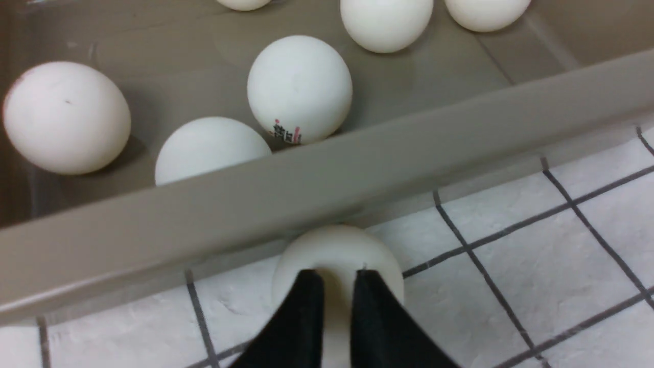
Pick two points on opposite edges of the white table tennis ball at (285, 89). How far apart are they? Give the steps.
True size ≈ 3.9 cm
Edges: (247, 89), (352, 89)
Apparent size = 352 − 247 = 105 px
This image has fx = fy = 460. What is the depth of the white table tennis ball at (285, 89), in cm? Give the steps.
Distance = focal length × true size / apparent size = 460 × 3.9 / 105 = 17.1 cm
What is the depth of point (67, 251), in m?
0.070
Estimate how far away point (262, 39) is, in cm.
21.6
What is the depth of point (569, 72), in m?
0.091
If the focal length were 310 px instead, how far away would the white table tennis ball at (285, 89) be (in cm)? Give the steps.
Distance = focal length × true size / apparent size = 310 × 3.9 / 105 = 11.5 cm
